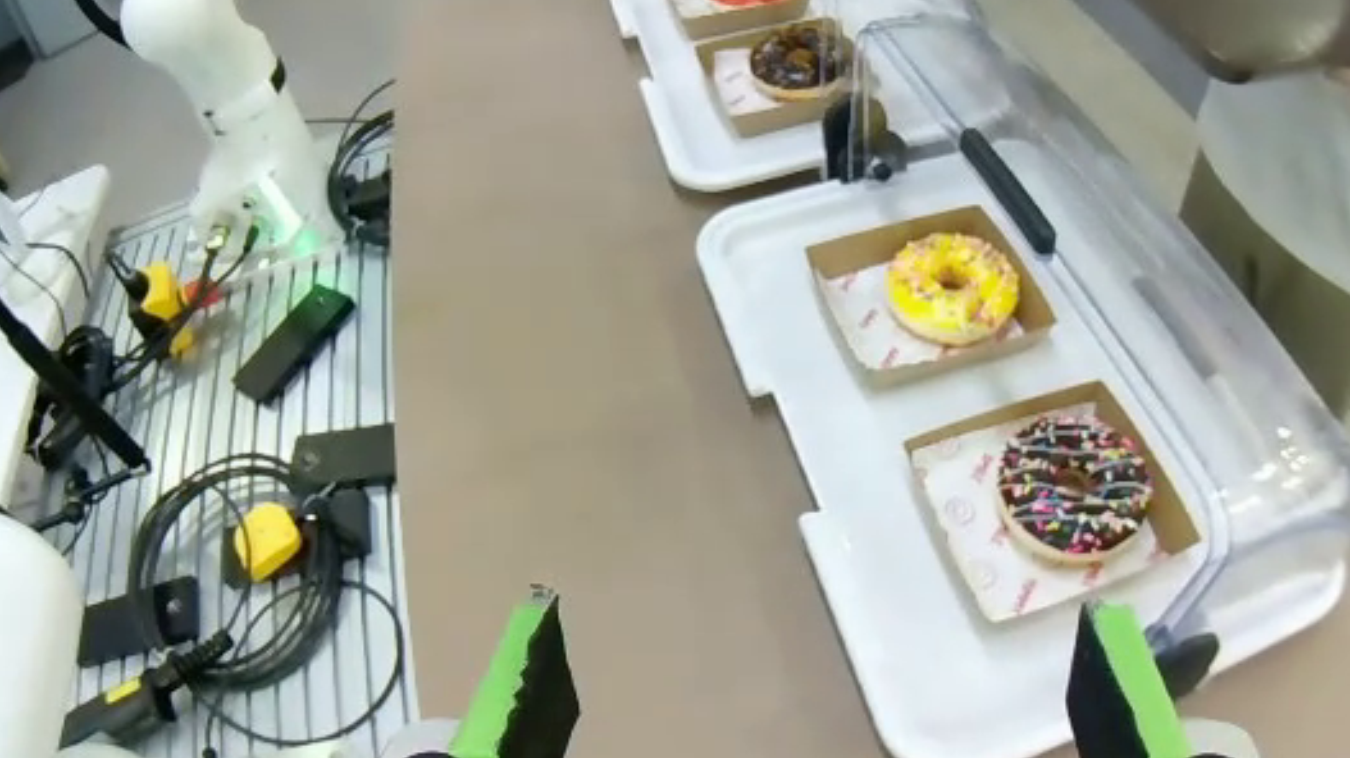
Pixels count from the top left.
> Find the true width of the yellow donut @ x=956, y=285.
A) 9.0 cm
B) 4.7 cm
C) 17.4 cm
A
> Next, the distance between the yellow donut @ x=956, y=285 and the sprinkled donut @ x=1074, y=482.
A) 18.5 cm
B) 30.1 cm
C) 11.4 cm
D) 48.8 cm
A
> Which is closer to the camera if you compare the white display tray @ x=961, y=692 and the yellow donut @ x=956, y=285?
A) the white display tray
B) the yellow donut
A
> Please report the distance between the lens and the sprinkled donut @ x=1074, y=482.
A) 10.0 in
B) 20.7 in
B
